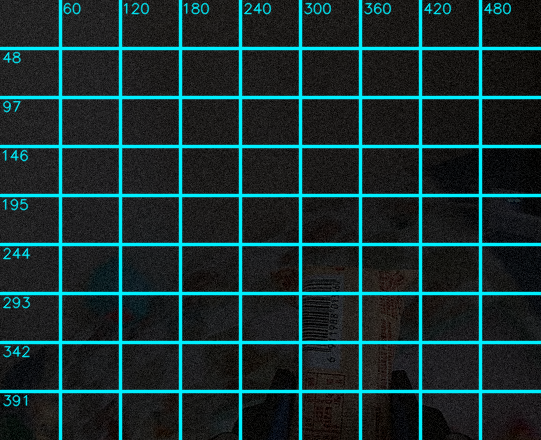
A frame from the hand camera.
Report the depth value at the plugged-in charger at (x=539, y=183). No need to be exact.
26 centimetres
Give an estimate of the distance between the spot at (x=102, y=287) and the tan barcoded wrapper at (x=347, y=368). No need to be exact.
45 centimetres
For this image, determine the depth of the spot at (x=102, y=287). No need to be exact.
45 centimetres
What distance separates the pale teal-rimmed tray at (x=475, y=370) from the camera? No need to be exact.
22 centimetres
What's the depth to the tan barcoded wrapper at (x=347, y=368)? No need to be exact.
10 centimetres
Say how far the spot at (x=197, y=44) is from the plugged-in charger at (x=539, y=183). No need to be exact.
41 centimetres
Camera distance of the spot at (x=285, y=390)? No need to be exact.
9 centimetres
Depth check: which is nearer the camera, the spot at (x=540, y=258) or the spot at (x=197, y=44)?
the spot at (x=540, y=258)
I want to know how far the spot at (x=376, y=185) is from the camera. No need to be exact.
46 centimetres
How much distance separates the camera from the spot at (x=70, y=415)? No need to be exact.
40 centimetres
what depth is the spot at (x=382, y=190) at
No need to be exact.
44 centimetres
